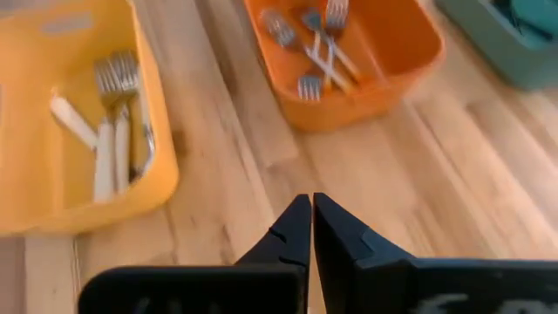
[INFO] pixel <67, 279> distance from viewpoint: 243 millimetres
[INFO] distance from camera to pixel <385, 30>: 294 millimetres
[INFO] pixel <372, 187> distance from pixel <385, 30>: 164 millimetres
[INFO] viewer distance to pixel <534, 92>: 298 millimetres
